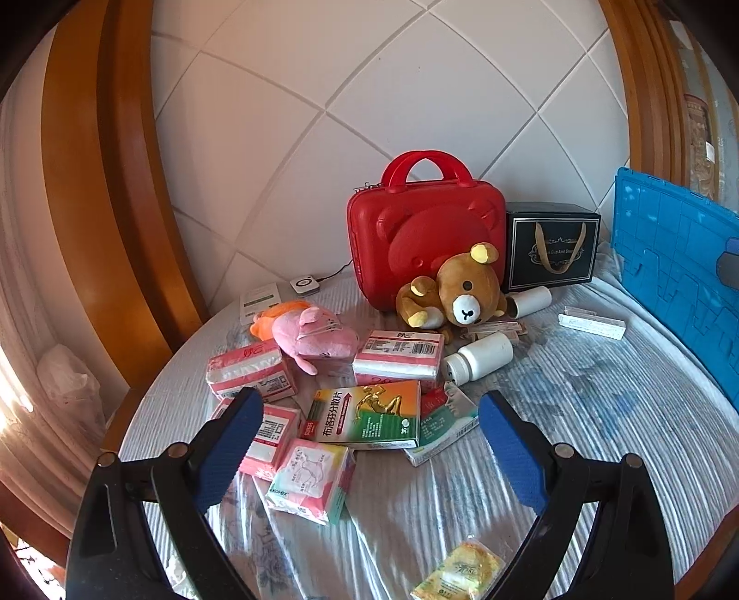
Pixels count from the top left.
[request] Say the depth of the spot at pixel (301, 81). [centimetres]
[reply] 49.0 cm
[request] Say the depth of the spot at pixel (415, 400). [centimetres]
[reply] 31.2 cm
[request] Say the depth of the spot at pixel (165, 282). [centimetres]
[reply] 59.1 cm
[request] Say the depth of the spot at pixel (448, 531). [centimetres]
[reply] 20.7 cm
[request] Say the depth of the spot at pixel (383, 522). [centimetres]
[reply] 22.7 cm
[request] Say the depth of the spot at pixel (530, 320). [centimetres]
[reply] 47.1 cm
